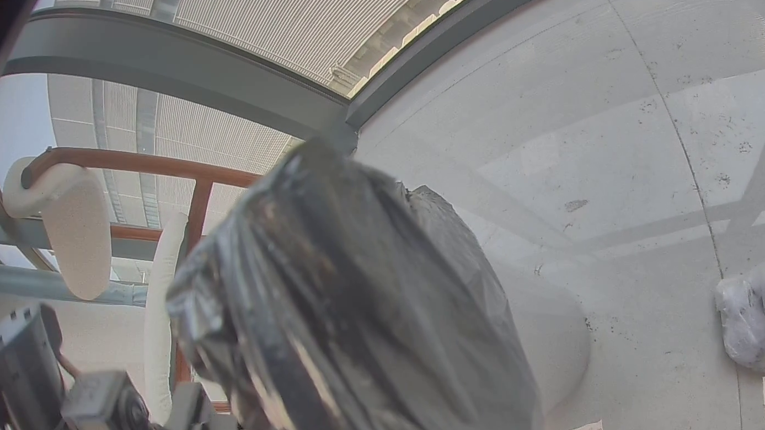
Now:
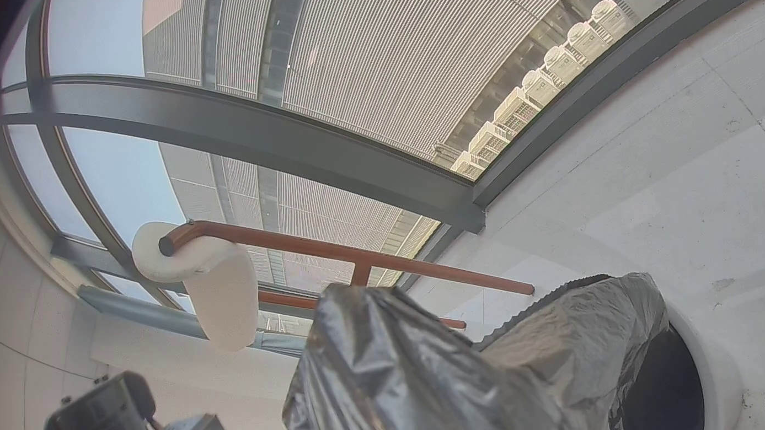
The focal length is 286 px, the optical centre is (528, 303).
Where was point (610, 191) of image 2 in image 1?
[482, 111]
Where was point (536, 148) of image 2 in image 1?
[419, 67]
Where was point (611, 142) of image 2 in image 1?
[493, 64]
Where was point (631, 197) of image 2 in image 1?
[501, 118]
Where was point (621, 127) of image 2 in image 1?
[506, 50]
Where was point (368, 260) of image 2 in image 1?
[211, 176]
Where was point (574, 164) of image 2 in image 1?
[453, 84]
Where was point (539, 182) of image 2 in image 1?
[417, 103]
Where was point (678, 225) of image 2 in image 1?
[541, 147]
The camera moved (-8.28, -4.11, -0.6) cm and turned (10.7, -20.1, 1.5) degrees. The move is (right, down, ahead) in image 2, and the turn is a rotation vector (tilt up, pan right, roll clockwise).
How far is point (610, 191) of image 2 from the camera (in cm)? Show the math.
Same point in image 1: (482, 111)
Lens distortion: too large to triangulate
Depth ≈ 55.3 cm
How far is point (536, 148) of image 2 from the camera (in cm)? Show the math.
Same point in image 1: (419, 67)
Lens distortion: too large to triangulate
Depth ≈ 76.7 cm
